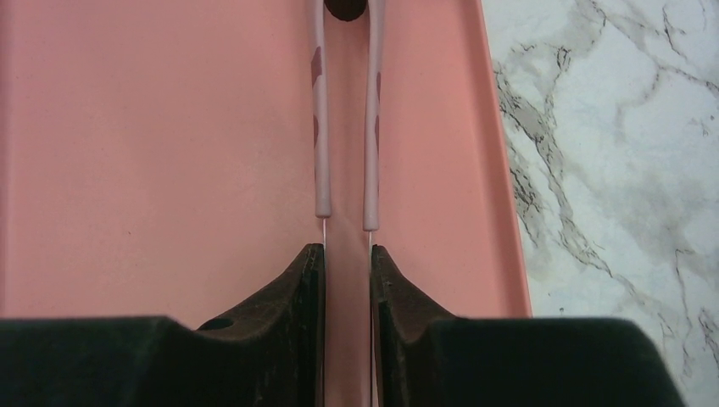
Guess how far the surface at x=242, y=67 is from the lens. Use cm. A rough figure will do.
Roughly 17 centimetres
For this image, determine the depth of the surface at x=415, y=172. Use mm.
Roughly 172 millimetres
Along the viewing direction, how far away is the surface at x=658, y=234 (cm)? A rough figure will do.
Roughly 19 centimetres
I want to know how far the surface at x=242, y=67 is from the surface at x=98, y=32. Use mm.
Roughly 66 millimetres
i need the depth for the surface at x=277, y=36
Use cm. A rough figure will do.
Roughly 17 centimetres
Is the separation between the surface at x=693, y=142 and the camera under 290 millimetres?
Yes
